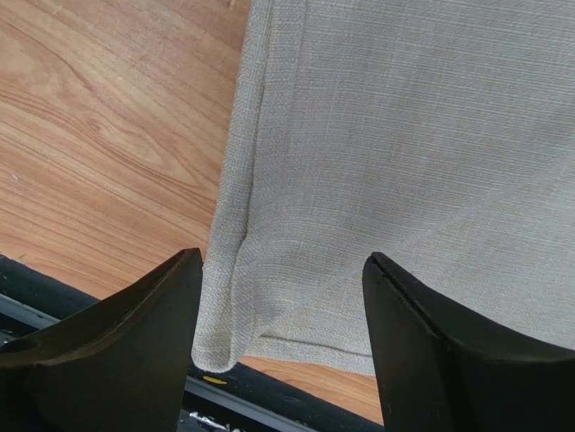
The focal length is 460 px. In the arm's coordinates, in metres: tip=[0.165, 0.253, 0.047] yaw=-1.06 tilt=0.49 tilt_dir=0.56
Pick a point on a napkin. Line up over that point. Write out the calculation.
Napkin: at (524, 150)
Going straight down, the gripper lands at: (283, 220)
Offset right in the image ≈ 0.090 m
Offset up in the image ≈ 0.029 m
Image right, in the arm's axes = (cos(yaw), sin(yaw)) = (cos(-1.06), sin(-1.06)) = (0.489, -0.872)
Image up, in the arm's axes = (-sin(yaw), cos(yaw)) = (0.872, 0.489)
Move = offset right × image right + offset up × image up = 0.090 × (0.489, -0.872) + 0.029 × (0.872, 0.489) = (0.069, -0.064) m
Target = tip + move = (0.165, 0.253) + (0.069, -0.064) = (0.234, 0.189) m
Length of the move = √(0.069² + (-0.064)²) = 0.094 m
Lined up before the move (within 0.02 m)? 0.094 ≥ 0.02, so no
